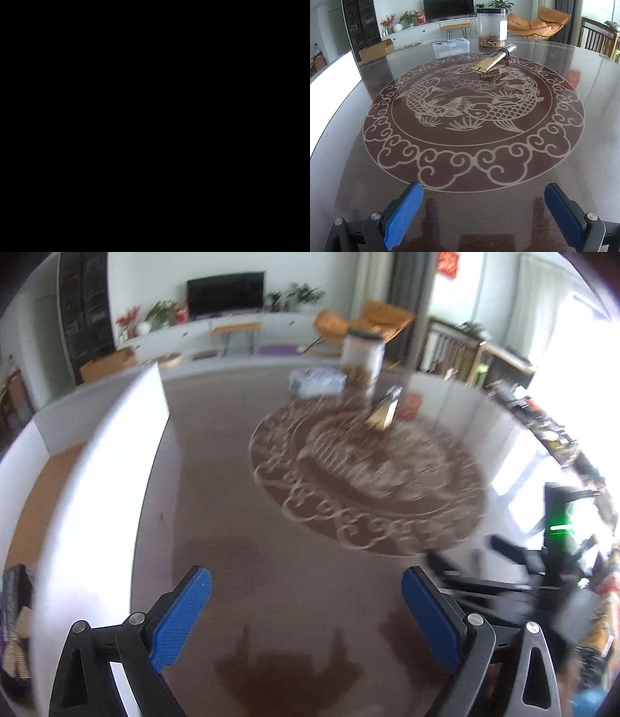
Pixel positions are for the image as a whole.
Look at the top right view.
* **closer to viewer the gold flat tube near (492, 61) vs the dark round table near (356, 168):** dark round table
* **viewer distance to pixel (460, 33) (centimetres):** 231.7
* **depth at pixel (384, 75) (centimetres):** 33.5
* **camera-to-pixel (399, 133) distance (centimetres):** 17.9
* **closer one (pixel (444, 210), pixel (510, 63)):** pixel (444, 210)
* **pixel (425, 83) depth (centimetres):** 26.1
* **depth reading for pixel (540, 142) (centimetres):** 14.6
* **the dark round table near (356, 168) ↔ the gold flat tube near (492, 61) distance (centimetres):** 28.9
